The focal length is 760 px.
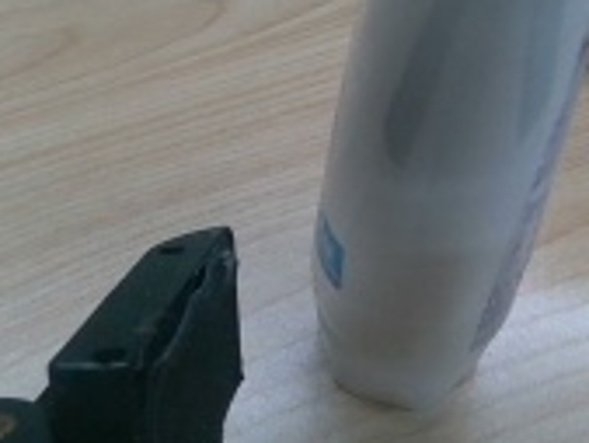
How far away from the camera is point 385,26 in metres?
0.096

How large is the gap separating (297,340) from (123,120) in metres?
0.078

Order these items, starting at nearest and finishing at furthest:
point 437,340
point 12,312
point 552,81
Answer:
point 552,81 < point 437,340 < point 12,312

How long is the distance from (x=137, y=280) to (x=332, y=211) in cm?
3.9

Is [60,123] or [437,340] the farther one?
[60,123]

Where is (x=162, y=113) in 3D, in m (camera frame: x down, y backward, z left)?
(-0.028, -0.205, 0.034)

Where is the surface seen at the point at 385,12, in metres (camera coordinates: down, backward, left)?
(-0.026, -0.096, -0.012)

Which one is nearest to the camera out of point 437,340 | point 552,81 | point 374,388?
point 552,81

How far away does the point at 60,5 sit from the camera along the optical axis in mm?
229

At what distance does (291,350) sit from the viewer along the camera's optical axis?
16.6cm

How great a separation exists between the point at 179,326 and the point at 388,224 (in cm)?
3.9

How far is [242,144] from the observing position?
0.199 metres

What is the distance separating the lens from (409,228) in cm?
10.9

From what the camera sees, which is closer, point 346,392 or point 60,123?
point 346,392

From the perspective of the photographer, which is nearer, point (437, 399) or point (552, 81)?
point (552, 81)

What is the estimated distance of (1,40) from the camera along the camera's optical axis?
22.1 centimetres

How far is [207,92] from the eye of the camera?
0.688 ft

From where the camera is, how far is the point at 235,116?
0.672 feet

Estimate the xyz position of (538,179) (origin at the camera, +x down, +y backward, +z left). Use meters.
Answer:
(-0.006, -0.105, -0.035)

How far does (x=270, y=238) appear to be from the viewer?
7.20 inches

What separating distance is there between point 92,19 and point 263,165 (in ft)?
0.239

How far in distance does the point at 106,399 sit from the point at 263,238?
0.112 meters
